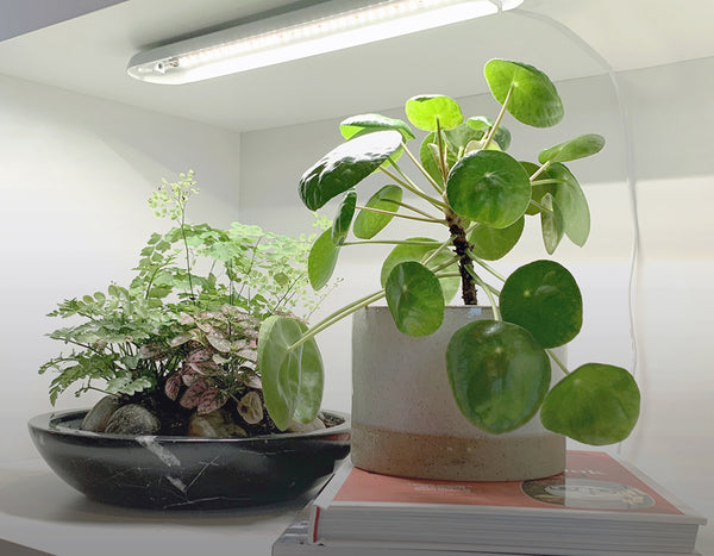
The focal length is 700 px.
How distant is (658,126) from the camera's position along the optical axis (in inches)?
46.4

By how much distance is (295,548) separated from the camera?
22.9 inches

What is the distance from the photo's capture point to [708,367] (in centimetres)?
112

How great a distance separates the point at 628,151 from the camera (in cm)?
123

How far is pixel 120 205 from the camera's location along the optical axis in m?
1.54

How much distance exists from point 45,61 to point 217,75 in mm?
314

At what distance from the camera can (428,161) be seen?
78 centimetres

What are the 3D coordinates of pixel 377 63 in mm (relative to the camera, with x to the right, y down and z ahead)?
(36, -375, 1222)

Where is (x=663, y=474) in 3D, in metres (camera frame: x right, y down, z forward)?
(0.50, 0.32, 1.14)

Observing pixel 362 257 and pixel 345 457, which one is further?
pixel 362 257

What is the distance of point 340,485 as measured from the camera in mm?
625

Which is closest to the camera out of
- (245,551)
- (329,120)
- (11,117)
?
(245,551)

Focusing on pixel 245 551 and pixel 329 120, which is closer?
pixel 245 551

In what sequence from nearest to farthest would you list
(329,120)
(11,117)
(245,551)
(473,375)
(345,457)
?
(473,375)
(245,551)
(345,457)
(11,117)
(329,120)

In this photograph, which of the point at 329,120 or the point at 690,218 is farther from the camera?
the point at 329,120

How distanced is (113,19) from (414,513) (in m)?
0.88

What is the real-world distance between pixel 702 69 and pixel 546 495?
862 millimetres

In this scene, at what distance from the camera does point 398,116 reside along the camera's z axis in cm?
153

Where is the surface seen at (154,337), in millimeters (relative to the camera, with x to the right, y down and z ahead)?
(-284, 83, 976)

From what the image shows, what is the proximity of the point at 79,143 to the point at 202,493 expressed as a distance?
36.5 inches

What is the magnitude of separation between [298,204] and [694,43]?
0.92 metres

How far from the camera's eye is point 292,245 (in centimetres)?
107

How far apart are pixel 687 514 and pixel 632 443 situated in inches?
27.0
